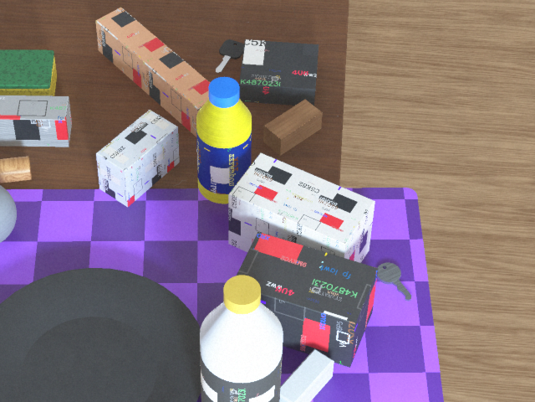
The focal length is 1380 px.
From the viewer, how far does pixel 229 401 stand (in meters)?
1.17

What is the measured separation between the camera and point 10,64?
59.17 inches

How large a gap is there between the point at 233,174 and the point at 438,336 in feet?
3.34

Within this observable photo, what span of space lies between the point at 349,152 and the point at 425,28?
39.0cm

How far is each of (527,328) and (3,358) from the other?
1264mm

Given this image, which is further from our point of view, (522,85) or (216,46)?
(522,85)

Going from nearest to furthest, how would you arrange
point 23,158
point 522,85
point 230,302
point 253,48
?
1. point 230,302
2. point 23,158
3. point 253,48
4. point 522,85

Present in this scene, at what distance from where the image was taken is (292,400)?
4.071 feet

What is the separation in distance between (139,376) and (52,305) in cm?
11.6

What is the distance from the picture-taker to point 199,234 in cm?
140.2

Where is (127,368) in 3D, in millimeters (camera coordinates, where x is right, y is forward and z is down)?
(-131, 1289, 156)

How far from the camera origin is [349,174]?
2.56 m

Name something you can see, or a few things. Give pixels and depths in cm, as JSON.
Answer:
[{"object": "bottle", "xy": [241, 347], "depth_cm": 112.1}]

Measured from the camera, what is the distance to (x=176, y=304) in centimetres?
132.0

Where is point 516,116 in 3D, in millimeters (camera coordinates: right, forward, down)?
(482, 2673, -163)

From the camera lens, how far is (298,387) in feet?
4.10

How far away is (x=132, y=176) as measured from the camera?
1.40 meters

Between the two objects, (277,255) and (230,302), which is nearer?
(230,302)
